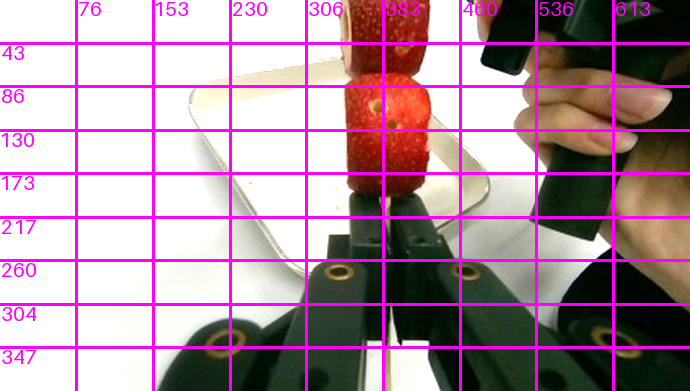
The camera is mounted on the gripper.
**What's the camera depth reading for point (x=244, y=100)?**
0.233 m

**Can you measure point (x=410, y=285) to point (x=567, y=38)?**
0.094 m

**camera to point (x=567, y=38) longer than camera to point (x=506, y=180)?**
Nope

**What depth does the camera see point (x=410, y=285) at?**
0.075 m

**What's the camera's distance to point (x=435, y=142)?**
0.251 m

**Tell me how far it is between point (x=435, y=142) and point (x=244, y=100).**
0.134 m

